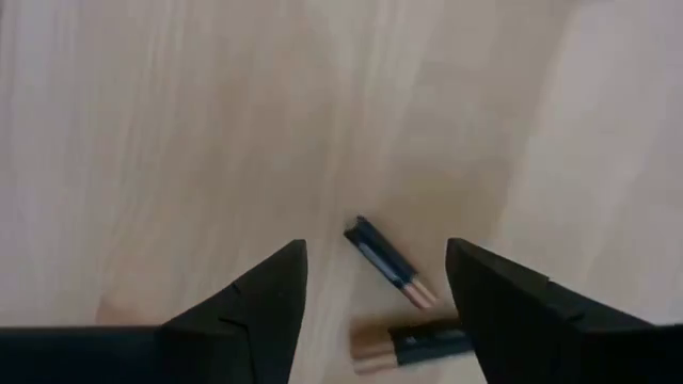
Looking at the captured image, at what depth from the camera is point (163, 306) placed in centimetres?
13.3

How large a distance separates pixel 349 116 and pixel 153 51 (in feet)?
0.229

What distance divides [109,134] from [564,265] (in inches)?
6.91

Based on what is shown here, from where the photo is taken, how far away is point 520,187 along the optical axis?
12.8 cm

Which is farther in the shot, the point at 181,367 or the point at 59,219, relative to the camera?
the point at 59,219

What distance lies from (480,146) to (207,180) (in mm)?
99

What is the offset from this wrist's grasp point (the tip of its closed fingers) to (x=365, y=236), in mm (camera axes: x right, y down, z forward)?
(-3, -3, 16)

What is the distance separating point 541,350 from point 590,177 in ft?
0.308

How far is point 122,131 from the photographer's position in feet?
0.393

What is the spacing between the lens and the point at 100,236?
0.415ft

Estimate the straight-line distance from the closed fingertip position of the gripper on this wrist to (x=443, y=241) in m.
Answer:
0.035

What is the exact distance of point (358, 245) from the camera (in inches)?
4.95

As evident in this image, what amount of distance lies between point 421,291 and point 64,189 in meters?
0.136

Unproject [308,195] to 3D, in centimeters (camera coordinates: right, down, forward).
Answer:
(-1.3, 0.1, 12.6)

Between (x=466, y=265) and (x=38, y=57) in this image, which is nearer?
(x=466, y=265)

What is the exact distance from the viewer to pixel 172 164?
0.122 m

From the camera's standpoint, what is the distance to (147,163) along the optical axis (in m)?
0.122

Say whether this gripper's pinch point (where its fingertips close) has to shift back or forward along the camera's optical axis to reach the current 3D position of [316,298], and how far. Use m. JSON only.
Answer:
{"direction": "forward", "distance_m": 0.025}

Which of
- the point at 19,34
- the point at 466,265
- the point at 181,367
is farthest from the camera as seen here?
the point at 19,34

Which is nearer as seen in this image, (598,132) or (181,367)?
(181,367)

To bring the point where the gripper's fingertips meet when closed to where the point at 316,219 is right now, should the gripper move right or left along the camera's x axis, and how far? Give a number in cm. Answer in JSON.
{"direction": "left", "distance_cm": 2.0}

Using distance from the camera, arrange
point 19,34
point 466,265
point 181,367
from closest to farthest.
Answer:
point 181,367 < point 466,265 < point 19,34

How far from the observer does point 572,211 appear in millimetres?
131

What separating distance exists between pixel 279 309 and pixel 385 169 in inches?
2.67

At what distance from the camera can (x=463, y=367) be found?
142 mm

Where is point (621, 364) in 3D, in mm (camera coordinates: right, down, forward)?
(38, 23, 46)

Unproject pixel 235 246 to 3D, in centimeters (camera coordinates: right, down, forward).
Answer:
(-4.0, 2.0, 12.9)
